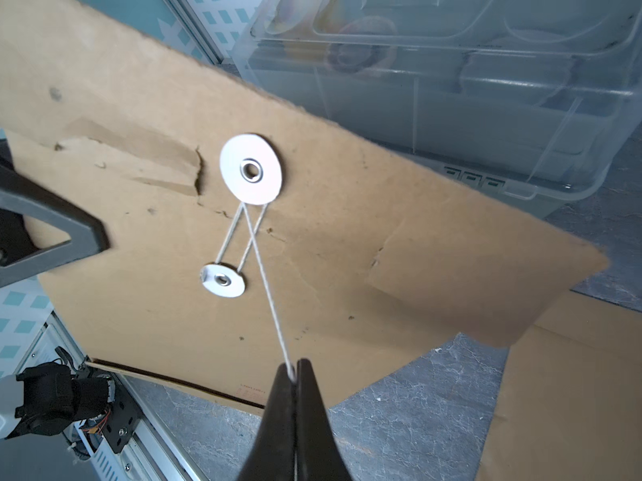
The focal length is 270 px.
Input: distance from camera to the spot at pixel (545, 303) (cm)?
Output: 11.5
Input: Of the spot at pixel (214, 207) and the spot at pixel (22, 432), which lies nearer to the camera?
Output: spot at pixel (214, 207)
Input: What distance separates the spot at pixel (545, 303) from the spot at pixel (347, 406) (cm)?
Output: 31.5
